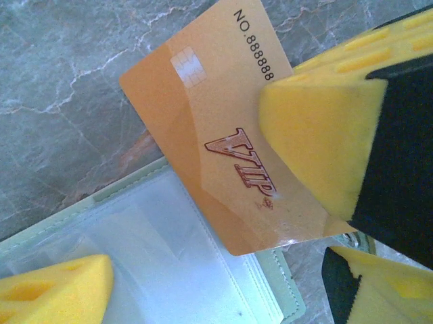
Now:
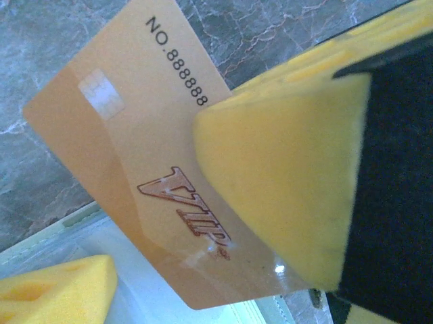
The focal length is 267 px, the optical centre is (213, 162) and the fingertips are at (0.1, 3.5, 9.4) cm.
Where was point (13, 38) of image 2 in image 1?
[53, 25]
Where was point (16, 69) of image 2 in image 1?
[55, 53]
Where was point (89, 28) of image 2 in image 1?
[121, 17]
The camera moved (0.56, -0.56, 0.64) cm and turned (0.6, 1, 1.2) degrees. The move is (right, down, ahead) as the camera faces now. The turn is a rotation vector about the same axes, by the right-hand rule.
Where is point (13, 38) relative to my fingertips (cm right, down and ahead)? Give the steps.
Match in image 1: (53, 25)
Lens distortion: small
Without the rotation = (53, 25) rotated by (-0.6, -1, -1.2) degrees = (45, 31)
Disparity in x = 45 - 13 = 32 px
Pixels from centre = 45 - 213 = -168 px
Depth = (focal length * move right - pixels from centre * move ahead) / disparity = (267 * 0.56 - (-168) * 0.64) / 32 = (149.52 - (-107.52)) / 32 = 257.04 / 32 = 8.0 cm
Right of the camera = (x - centre x) * depth / focal length = (13 - 213) * 8.0 / 267 = -6.0 cm
Down from the camera = (y - centre y) * depth / focal length = (38 - 162) * 8.0 / 267 = -3.7 cm
From the fingertips = (right, down, depth) - fingertips = (-6.0, -3.7, 8.0) - (0.1, 3.5, 9.4) = (-6.1, -7.2, -1.4) cm
Between the fingers? no
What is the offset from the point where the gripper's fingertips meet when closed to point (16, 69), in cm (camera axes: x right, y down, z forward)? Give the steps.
Match in image 1: (55, 53)
Lens distortion: small
Without the rotation = (55, 53) rotated by (-0.6, -1, -1.2) degrees = (47, 59)
Disparity in x = 47 - 16 = 31 px
Pixels from centre = 47 - 213 = -166 px
Depth = (focal length * move right - pixels from centre * move ahead) / disparity = (267 * 0.56 - (-166) * 0.64) / 31 = (149.52 - (-106.24)) / 31 = 255.76 / 31 = 8.3 cm
Right of the camera = (x - centre x) * depth / focal length = (16 - 213) * 8.3 / 267 = -6.1 cm
Down from the camera = (y - centre y) * depth / focal length = (69 - 162) * 8.3 / 267 = -2.9 cm
From the fingertips = (right, down, depth) - fingertips = (-6.1, -2.9, 8.3) - (0.1, 3.5, 9.4) = (-6.2, -6.4, -1.1) cm
Between the fingers? no
